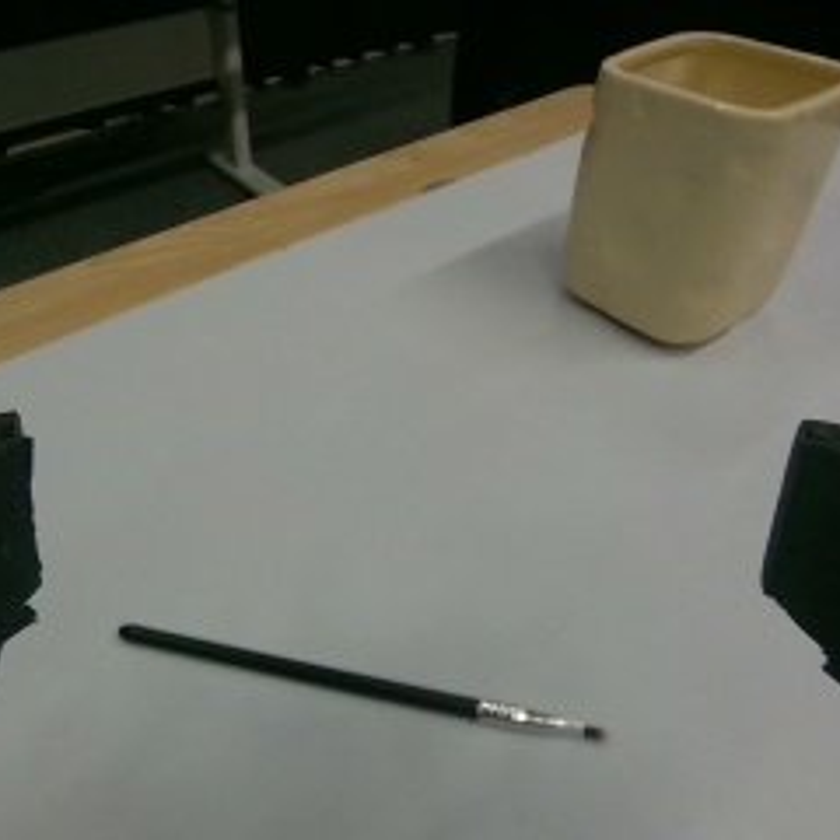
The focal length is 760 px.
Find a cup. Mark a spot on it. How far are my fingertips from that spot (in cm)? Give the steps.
Where the fingertips would meet: pixel (393, 471), depth ≈ 11.4 cm
Cup: pixel (722, 110), depth ≈ 27.8 cm
Forward = object depth - fingertip depth = 27.8 - 11.4 = 16.4 cm
Right of the fingertips ≈ 13.5 cm
Down from the fingertips ≈ -12.2 cm
Total distance = √(forward² + right² + down²) = √(16.4² + 13.5² + (-12.2)²) = 24.5 cm
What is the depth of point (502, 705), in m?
0.223
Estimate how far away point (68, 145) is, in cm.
206.9
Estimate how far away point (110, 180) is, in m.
1.918
